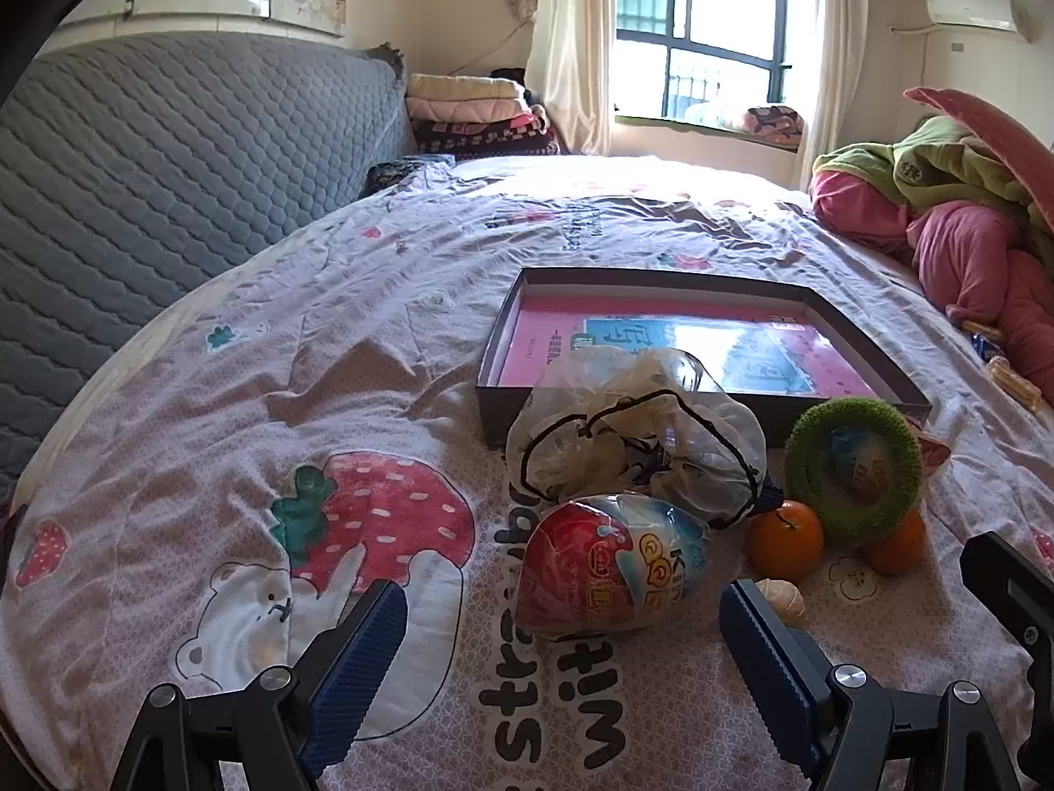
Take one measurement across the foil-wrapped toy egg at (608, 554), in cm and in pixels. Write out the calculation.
Actual size ≈ 4.7 cm
Edge pixels: (604, 497), (615, 631)
Apparent size = √((615 - 604)² + (631 - 497)²) = 134 px
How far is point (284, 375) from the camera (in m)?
0.300
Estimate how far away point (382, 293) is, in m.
0.396
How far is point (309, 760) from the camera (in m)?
0.053
